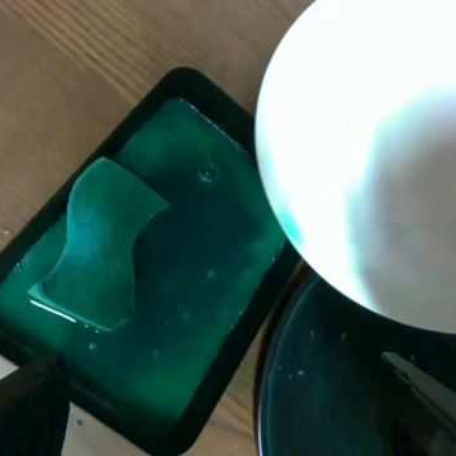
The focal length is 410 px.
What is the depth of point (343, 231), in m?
0.231
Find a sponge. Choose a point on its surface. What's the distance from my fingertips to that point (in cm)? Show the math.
Where the fingertips would meet: at (216, 374), depth ≈ 9.5 cm
Sponge: at (84, 289), depth ≈ 29.2 cm
Ahead = object depth − fingertip depth = 29.2 − 9.5 = 19.7 cm
Right of the fingertips ≈ -9.6 cm
Down from the fingertips ≈ 0.9 cm
Total distance = √(ahead² + right² + down²) = √(19.7² + (-9.6)² + 0.9²) = 21.9 cm
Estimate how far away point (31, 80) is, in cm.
34.1
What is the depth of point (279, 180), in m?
0.233
